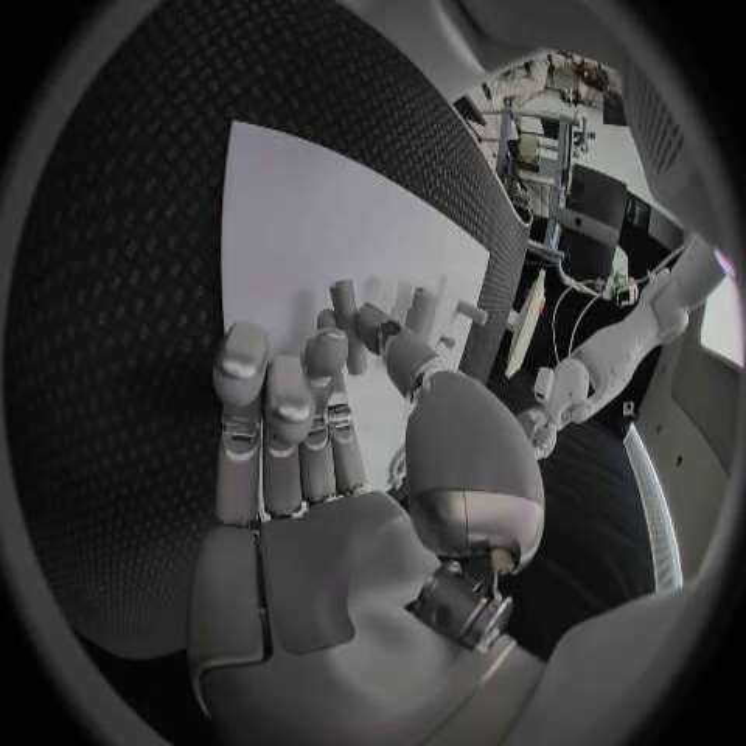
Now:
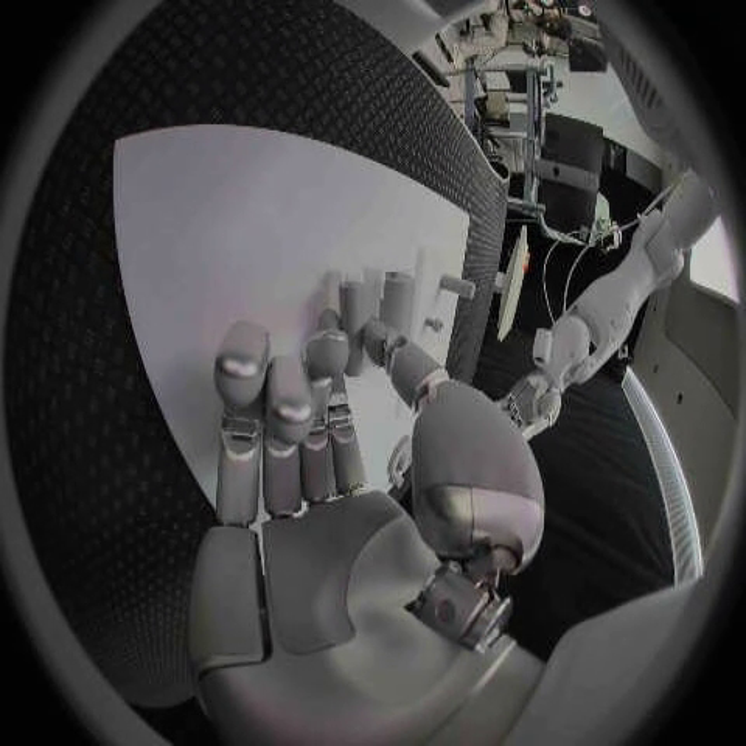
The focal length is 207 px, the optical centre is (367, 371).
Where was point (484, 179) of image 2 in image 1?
[505, 218]
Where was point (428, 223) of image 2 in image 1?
[451, 252]
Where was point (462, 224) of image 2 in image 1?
[482, 260]
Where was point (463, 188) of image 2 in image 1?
[484, 224]
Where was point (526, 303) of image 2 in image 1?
[537, 347]
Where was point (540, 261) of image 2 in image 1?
[553, 306]
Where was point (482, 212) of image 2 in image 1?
[501, 249]
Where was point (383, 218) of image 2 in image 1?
[415, 242]
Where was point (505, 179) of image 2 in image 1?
[528, 222]
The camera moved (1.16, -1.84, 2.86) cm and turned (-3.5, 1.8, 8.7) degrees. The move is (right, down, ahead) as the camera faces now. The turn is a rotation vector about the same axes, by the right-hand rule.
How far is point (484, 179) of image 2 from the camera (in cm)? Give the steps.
In image 1: (505, 218)
Lens distortion: too large to triangulate
Depth ≈ 29.0 cm
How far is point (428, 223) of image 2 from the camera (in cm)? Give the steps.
In image 1: (451, 252)
Lens distortion: too large to triangulate
Depth ≈ 19.3 cm
